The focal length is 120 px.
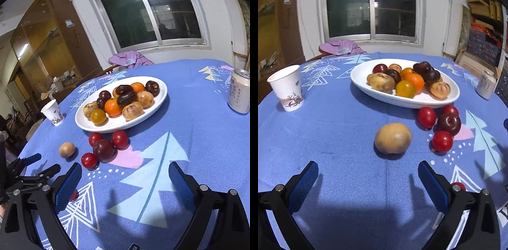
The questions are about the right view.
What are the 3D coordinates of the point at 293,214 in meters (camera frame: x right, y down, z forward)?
(-0.095, 0.100, 0.079)

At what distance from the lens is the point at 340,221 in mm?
88

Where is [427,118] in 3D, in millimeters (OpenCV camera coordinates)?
(67, -10, 174)

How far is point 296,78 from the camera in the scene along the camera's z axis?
0.176m

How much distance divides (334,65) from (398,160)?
0.414 metres

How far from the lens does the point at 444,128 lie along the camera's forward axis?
0.162 metres

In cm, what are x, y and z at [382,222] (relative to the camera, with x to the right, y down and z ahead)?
(0.3, 9.6, 9.3)

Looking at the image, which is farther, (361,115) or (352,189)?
(361,115)

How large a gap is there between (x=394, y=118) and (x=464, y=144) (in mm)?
130

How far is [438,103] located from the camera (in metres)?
0.177

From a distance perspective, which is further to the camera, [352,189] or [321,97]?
[321,97]

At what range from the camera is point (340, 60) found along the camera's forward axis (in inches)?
16.52

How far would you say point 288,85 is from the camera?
6.50 inches

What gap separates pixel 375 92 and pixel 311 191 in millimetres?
163

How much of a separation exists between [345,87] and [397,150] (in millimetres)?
207

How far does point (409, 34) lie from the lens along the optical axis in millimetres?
1175

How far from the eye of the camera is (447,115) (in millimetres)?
165

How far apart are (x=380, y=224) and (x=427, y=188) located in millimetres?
59

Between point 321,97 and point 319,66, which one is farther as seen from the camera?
point 319,66

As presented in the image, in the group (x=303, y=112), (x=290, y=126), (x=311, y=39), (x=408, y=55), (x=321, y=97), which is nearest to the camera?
(x=290, y=126)

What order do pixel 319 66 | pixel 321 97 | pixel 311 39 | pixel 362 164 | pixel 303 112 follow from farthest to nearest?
1. pixel 311 39
2. pixel 319 66
3. pixel 321 97
4. pixel 303 112
5. pixel 362 164

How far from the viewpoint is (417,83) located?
0.227m

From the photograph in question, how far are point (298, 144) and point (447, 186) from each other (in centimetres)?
19.0
